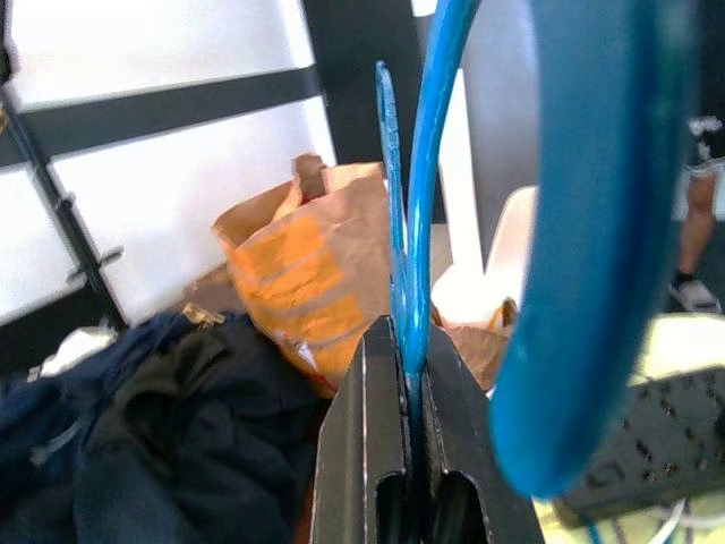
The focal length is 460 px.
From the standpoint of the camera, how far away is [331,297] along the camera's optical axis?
0.458 meters

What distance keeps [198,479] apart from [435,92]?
1.263 feet

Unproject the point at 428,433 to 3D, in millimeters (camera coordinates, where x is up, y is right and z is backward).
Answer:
(-25, 10, -69)

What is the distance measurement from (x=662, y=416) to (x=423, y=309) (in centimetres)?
35.1

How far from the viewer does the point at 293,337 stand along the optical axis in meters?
0.483

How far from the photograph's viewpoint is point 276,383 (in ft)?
1.541

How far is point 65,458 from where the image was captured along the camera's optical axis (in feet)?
1.254

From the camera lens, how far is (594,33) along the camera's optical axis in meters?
0.047

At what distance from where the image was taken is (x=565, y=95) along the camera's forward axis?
51mm

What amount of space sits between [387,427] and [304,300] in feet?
1.281

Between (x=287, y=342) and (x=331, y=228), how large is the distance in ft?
0.441

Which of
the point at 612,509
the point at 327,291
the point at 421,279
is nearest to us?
the point at 421,279

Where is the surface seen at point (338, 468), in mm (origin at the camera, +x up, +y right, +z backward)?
(-29, -3, -65)

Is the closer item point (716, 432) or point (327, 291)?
point (716, 432)

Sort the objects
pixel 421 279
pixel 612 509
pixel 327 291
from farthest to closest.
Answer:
pixel 327 291
pixel 612 509
pixel 421 279

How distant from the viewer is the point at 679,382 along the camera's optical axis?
14.32 inches

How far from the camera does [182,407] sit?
0.420 m

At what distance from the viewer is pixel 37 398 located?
38.4 centimetres

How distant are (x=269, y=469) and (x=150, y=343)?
18.5 cm

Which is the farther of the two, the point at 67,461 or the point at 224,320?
the point at 224,320

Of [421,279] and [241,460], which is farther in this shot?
[241,460]

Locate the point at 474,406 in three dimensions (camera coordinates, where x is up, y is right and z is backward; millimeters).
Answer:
(-22, 18, -74)

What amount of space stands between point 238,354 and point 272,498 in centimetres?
14.3
